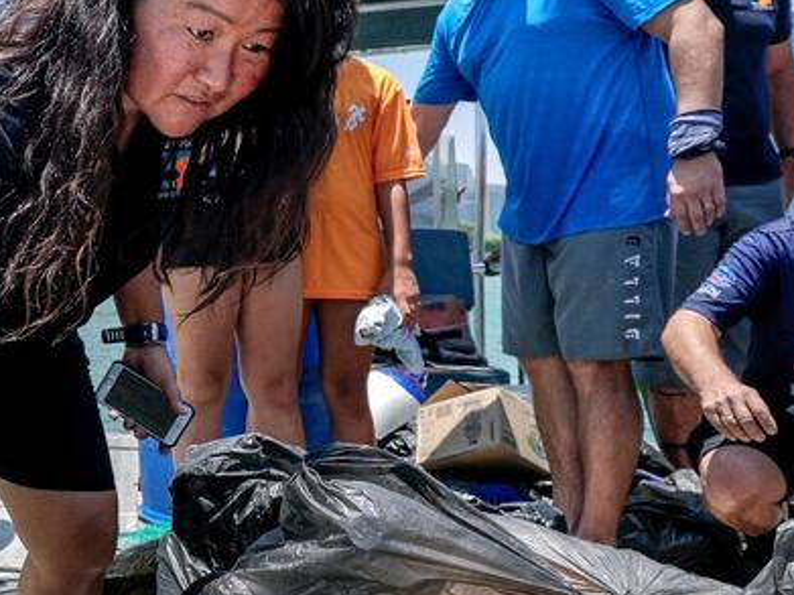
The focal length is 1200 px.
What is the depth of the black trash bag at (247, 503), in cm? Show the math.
Edges: (271, 438), (209, 569)
Physical size: about 22.9 cm
Apparent size = sqrt((271 - 209)^2 + (569 - 438)^2) = 145 px
Depth = focal length * physical size / apparent size = 1200 * 22.9 / 145 = 189.5 cm
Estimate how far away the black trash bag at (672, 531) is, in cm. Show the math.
Edges: (623, 512), (742, 553)
Physical size: about 32.0 cm
Apparent size = sqrt((742 - 623)^2 + (553 - 512)^2) = 126 px
Depth = focal length * physical size / apparent size = 1200 * 32.0 / 126 = 304.8 cm
